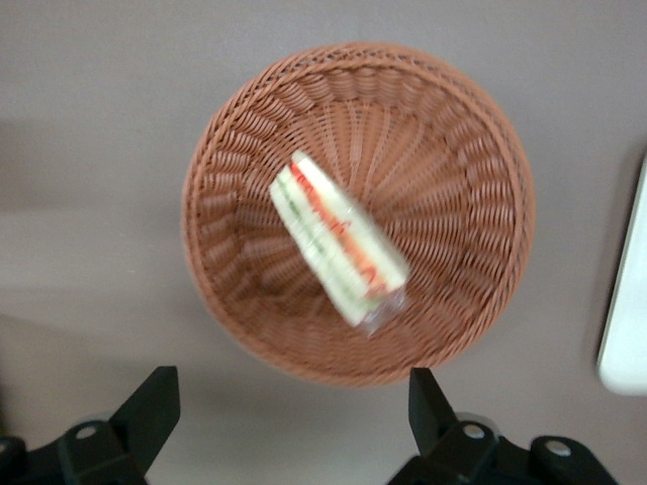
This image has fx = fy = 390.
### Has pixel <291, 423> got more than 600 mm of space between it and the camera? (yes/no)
No.

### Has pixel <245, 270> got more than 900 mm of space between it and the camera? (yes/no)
No.

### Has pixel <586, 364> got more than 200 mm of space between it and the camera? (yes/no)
Yes.

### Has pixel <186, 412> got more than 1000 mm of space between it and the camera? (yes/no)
No.

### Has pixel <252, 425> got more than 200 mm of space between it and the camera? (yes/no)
Yes.

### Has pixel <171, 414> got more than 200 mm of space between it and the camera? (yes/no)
No.

